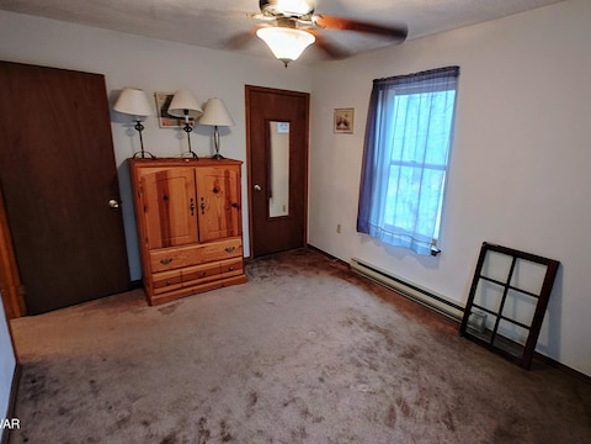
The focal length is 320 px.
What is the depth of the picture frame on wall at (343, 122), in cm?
343.6
